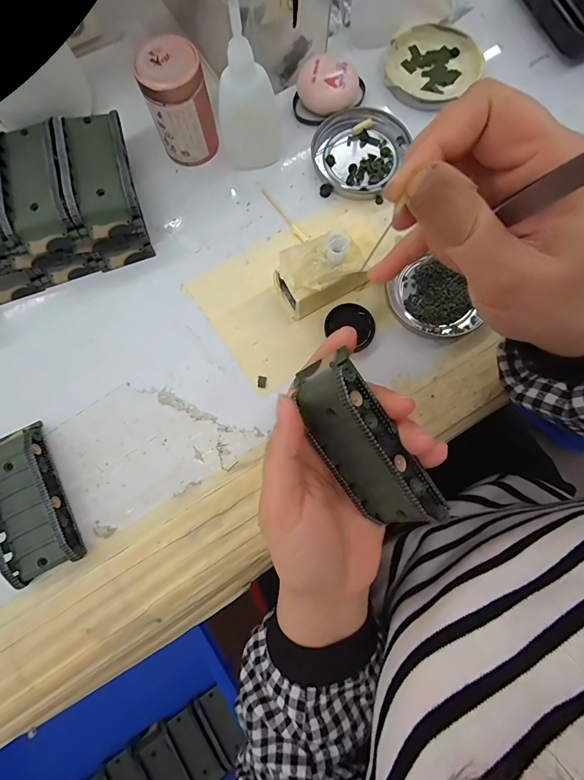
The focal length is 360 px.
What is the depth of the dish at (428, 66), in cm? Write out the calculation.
Edge pixels: (383, 65), (484, 65)
True size ≈ 8.6 cm
Apparent size = 484 - 383 = 101 px
Depth = focal length · true size / apparent size = 360 · 8.6 / 101 = 30.7 cm
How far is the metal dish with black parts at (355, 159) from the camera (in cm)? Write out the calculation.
Edge pixels: (311, 142), (411, 142)
True size ≈ 8.1 cm
Apparent size = 411 - 311 = 100 px
Depth = focal length · true size / apparent size = 360 · 8.1 / 100 = 29.2 cm
